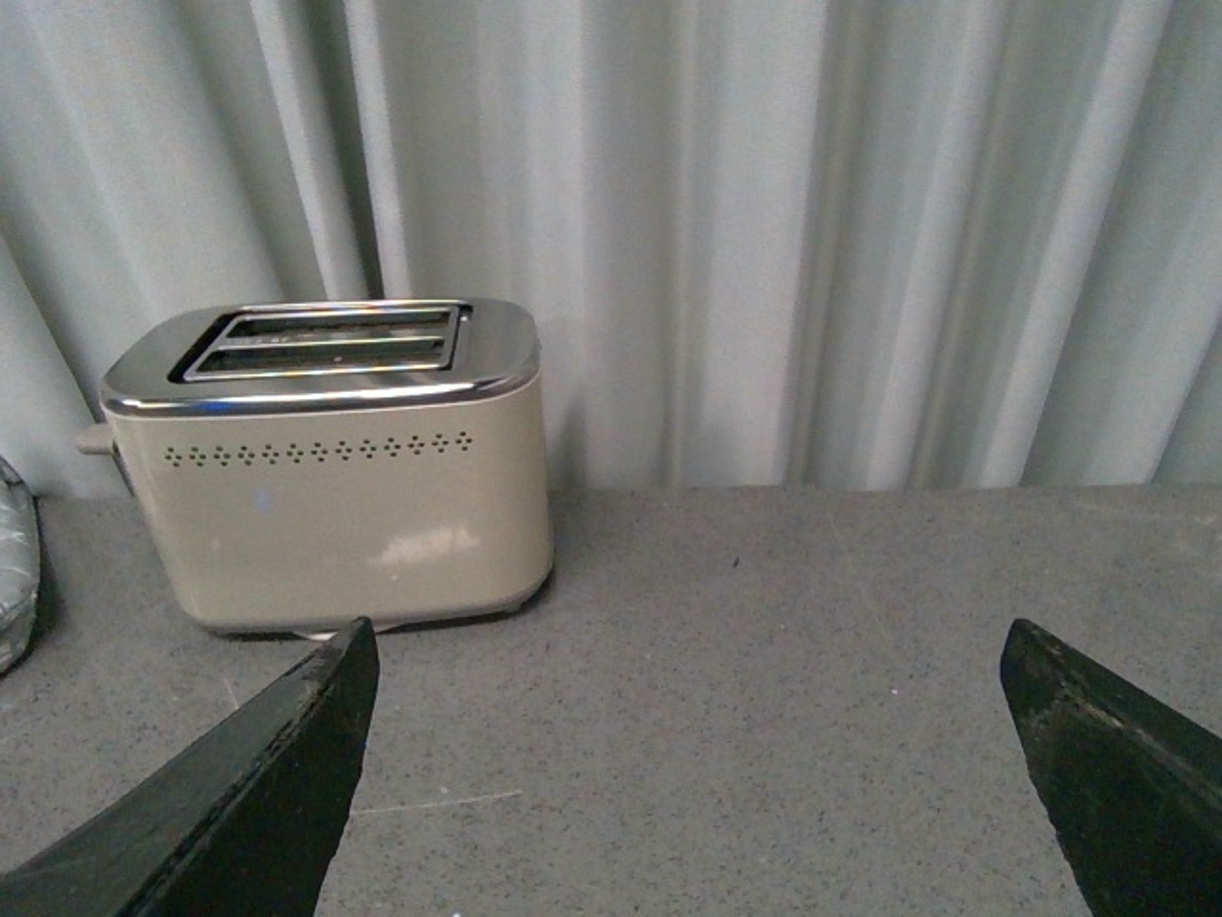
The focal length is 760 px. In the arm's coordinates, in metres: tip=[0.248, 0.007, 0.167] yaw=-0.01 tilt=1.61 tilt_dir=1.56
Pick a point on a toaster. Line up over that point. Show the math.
Toaster: at (333, 463)
Going straight down, the gripper lands: below the picture
Gap right in the picture ≈ -0.172 m
Gap up in the picture ≈ 0.302 m
Picture right, in the arm's axes = (cos(yaw), sin(yaw)) = (cos(-0.01), sin(-0.01)) = (1.000, -0.010)
Picture up, in the arm's axes = (-sin(yaw), cos(yaw)) = (0.010, 1.000)
Move = gap right × picture right + gap up × picture up = -0.172 × (1.000, -0.010) + 0.302 × (0.010, 1.000) = (-0.169, 0.304) m
Goal = tip + move = (0.248, 0.007) + (-0.169, 0.304) = (0.079, 0.311) m
Distance to move = √((-0.169)² + 0.304²) = 0.348 m
Lined up before the move (within 0.02 m)? 0.348 ≥ 0.02, so no
